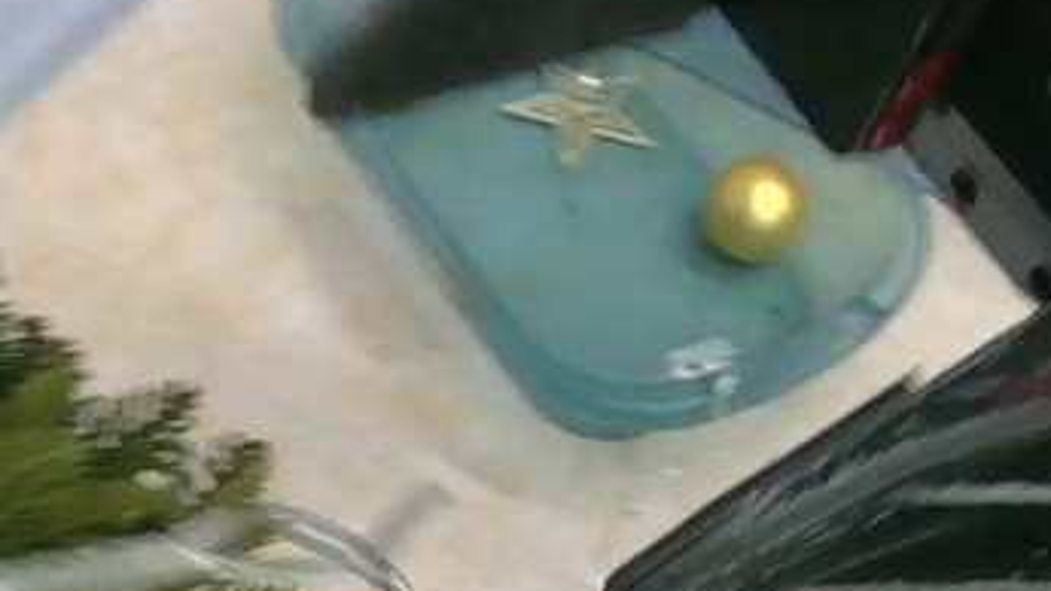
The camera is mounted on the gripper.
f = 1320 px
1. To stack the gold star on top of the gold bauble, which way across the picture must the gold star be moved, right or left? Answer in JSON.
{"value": "right"}
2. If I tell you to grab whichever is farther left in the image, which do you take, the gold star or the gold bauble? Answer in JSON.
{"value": "the gold star"}
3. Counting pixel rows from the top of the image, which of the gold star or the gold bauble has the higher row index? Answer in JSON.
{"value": "the gold bauble"}
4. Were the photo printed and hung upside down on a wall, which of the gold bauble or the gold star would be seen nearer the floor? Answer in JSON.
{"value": "the gold star"}
